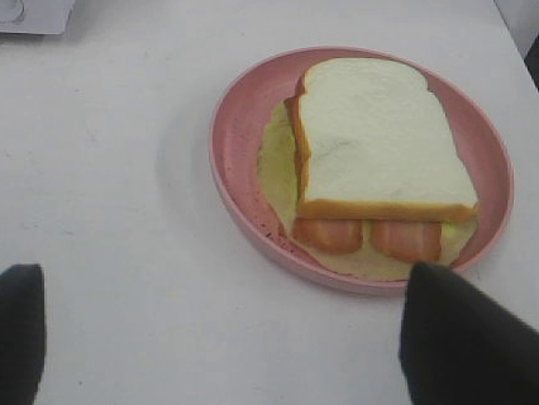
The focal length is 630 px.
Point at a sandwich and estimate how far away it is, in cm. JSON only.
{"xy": [368, 187], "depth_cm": 38.3}
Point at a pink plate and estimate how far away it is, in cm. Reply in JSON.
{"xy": [249, 99], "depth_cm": 47.4}
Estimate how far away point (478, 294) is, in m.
0.104
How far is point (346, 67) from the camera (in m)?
0.452
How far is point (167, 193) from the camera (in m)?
0.438
